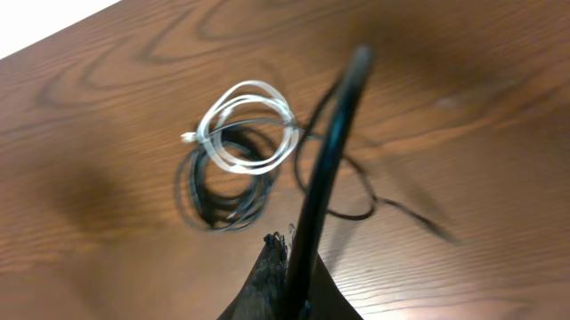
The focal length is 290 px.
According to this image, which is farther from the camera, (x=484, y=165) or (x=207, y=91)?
(x=207, y=91)

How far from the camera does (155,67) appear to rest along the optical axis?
415mm

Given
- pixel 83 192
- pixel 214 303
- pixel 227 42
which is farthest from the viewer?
pixel 83 192

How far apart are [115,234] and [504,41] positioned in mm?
546

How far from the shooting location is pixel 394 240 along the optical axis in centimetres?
32.6

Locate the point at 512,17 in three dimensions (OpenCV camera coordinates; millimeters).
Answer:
(254, -156, 316)

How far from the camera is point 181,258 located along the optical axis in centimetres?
38.3

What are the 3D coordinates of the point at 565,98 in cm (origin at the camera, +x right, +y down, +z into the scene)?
(29.5, -6.3, 29.9)

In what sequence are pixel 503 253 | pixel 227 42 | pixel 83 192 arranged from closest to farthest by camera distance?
pixel 503 253
pixel 227 42
pixel 83 192

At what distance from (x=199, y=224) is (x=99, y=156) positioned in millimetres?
190

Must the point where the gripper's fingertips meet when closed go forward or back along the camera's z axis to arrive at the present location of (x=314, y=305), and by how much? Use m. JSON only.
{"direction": "back", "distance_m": 0.039}

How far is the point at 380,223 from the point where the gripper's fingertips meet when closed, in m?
0.264

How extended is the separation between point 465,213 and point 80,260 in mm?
513

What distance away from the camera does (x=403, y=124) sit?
1.093ft

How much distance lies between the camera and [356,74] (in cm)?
34.7

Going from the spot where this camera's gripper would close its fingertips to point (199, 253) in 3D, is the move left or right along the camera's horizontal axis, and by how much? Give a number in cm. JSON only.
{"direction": "left", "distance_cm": 10.9}

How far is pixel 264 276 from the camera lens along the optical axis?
0.067m

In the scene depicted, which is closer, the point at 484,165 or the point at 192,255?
the point at 484,165

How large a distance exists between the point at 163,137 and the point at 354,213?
27.6cm

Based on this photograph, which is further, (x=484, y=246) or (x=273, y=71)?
(x=273, y=71)

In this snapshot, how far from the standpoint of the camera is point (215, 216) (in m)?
0.376

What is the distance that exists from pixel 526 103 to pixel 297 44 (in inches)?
10.43

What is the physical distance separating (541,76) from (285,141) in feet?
0.938

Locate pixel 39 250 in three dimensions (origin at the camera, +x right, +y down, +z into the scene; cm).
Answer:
(-37.1, 14.0, 43.7)

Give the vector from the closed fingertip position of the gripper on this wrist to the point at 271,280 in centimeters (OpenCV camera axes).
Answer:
(-0.2, -0.7, -3.0)

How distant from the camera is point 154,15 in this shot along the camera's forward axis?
0.422 meters

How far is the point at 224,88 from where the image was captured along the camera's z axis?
387 mm
